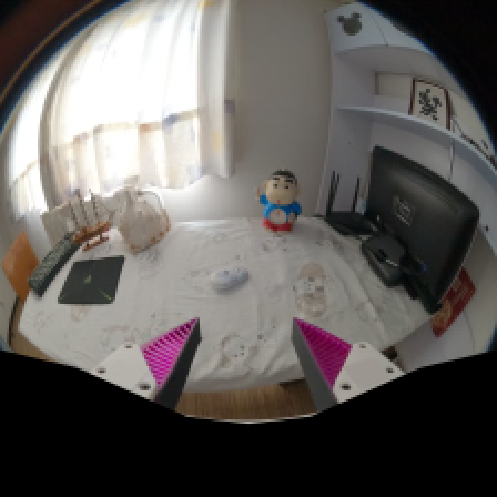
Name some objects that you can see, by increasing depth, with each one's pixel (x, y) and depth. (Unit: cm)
- white computer mouse: [225, 278], 49.0 cm
- wooden model ship: [89, 236], 54.2 cm
- cartoon boy figurine: [282, 209], 65.7 cm

